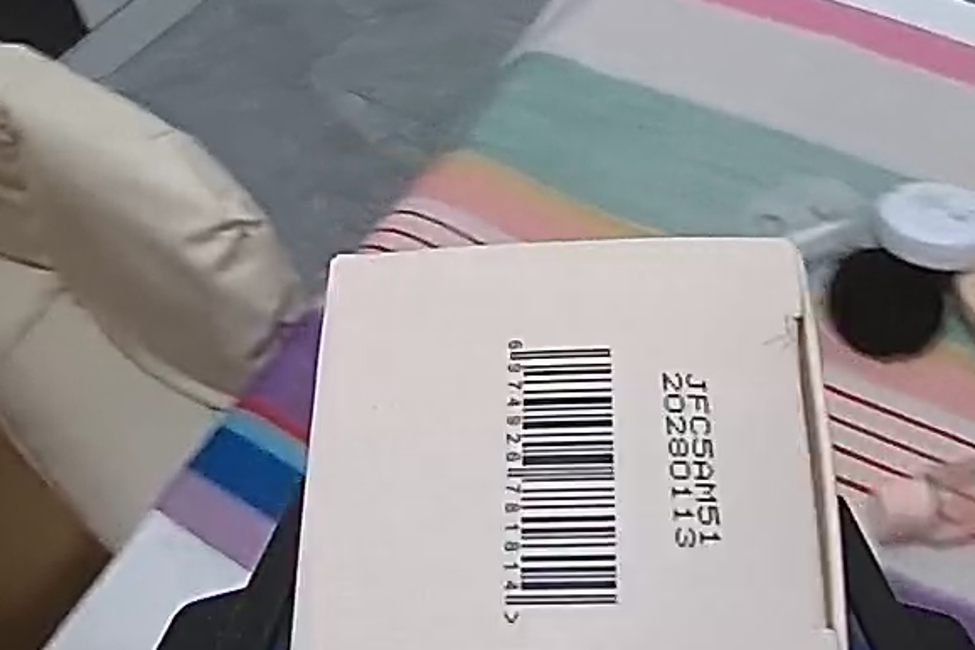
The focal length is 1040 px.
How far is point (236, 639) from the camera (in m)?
0.08
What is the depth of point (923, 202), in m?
0.43
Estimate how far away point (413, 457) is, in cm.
9.1
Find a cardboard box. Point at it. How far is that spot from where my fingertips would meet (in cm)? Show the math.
Where the fingertips would meet: pixel (566, 534), depth ≈ 12.9 cm
Cardboard box: pixel (568, 497), depth ≈ 8.8 cm
Forward = object depth − fingertip depth = 8.8 − 12.9 = -4.1 cm
Right of the fingertips ≈ 0.0 cm
Down from the fingertips ≈ -1.5 cm
Straight-line distance = √(forward² + right² + down²) = √((-4.1)² + 0.0² + (-1.5)²) = 4.4 cm
